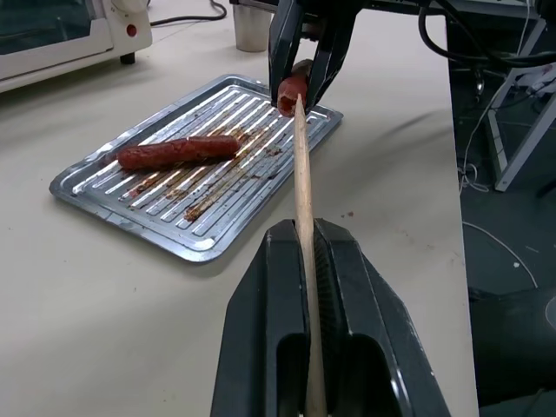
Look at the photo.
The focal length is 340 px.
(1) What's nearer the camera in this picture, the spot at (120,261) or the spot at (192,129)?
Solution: The spot at (120,261).
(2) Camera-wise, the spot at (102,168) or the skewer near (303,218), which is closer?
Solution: The skewer near (303,218).
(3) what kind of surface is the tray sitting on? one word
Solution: Table
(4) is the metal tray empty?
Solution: No, there's a sausage on it
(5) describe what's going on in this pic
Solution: A black gripper holds a wooden stick with its tip at the end of a sausage held by another black gripper, next to a ribbed metal tray with a second sausage on it.
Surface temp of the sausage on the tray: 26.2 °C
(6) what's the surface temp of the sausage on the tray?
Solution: 26.2 °C
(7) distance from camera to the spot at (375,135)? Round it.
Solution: 34cm.
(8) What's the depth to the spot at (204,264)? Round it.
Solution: 21cm.
